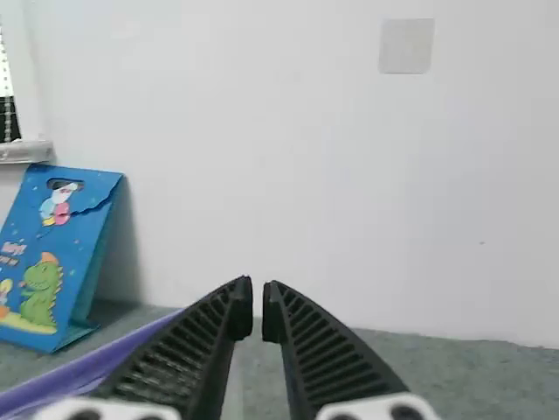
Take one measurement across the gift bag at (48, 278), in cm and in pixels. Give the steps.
Physical span ≈ 27.2 cm
Endpoints: (36, 348), (67, 168)
Apparent span = √((67 − 36)² + (348 − 168)²) = 183 px
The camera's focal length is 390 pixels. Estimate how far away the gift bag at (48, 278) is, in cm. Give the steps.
Distance = focal length × physical span ÷ apparent span = 390 × 27.2 ÷ 183 = 58.0 cm
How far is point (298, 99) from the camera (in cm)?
50.8
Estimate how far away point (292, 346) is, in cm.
9.5
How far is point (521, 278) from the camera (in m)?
0.478
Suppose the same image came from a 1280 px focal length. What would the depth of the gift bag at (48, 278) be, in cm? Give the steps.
Distance = focal length × physical span ÷ apparent span = 1280 × 27.2 ÷ 183 = 190.3 cm
